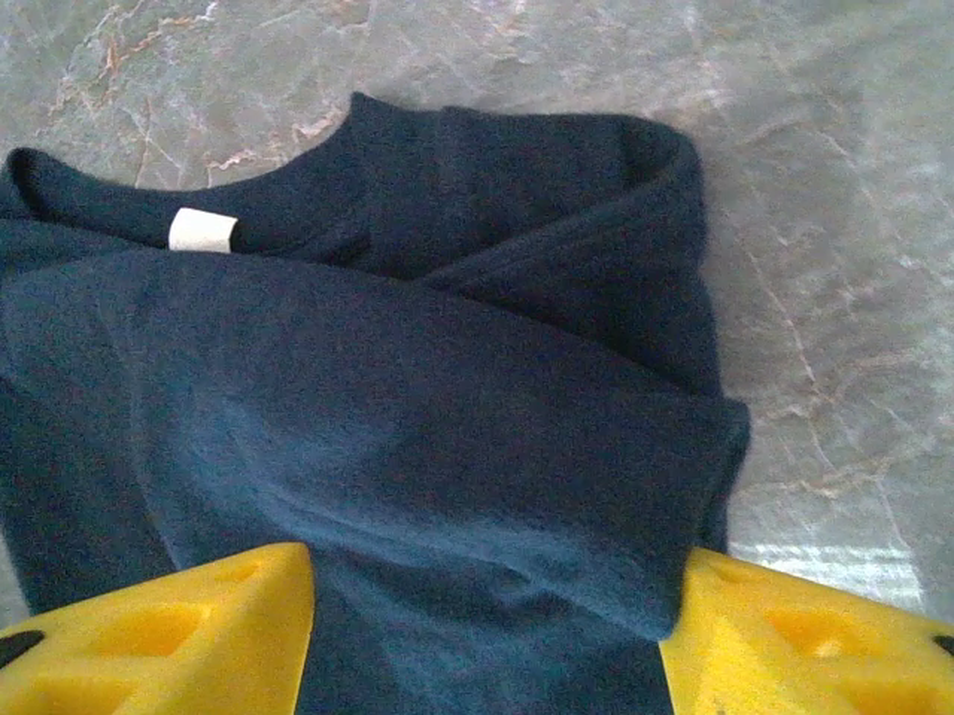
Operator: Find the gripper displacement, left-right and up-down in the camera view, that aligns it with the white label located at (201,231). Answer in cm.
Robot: left by 8.2 centimetres / up by 3.0 centimetres
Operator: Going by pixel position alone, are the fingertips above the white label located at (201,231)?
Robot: no
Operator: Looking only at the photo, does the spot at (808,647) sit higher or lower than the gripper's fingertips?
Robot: lower
